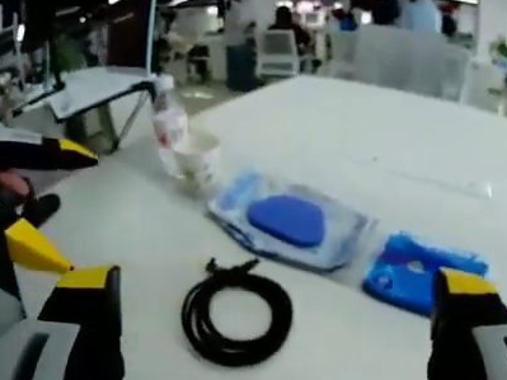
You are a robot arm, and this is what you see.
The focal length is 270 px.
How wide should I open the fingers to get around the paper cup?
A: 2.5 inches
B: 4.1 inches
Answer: A: 2.5 inches
